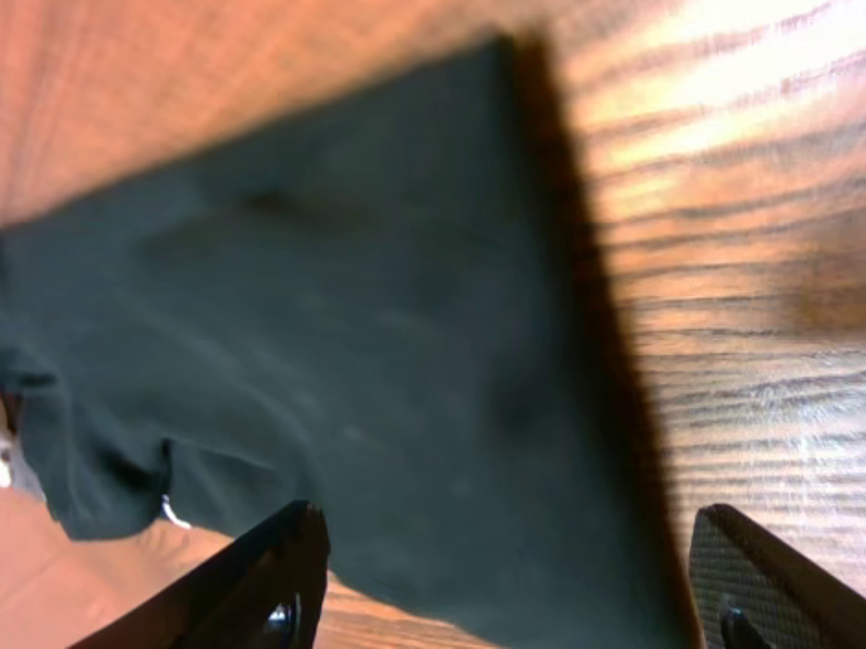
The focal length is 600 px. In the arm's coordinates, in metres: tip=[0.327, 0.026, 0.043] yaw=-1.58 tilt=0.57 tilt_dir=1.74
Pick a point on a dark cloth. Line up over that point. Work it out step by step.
Dark cloth: pixel (274, 330)
Spot straight below the gripper: (637, 370)
Offset right in the image ≈ -0.114 m
Offset up in the image ≈ -0.020 m (measured in the arm's xy plane; from this camera angle, the point appears above the landing spot)
Image right, in the arm's axes = (cos(yaw), sin(yaw)) = (cos(-1.58), sin(-1.58)) = (-0.009, -1.000)
Image up, in the arm's axes = (-sin(yaw), cos(yaw)) = (1.000, -0.009)
Move = offset right × image right + offset up × image up = -0.114 × (-0.009, -1.000) + (-0.020) × (1.000, -0.009) = (-0.019, 0.114) m
New position = tip + move = (0.327, 0.026) + (-0.019, 0.114) = (0.308, 0.140) m
Length of the move = √((-0.019)² + 0.114²) = 0.116 m
Already lined up (within 0.02 m)? 0.116 ≥ 0.02, so no
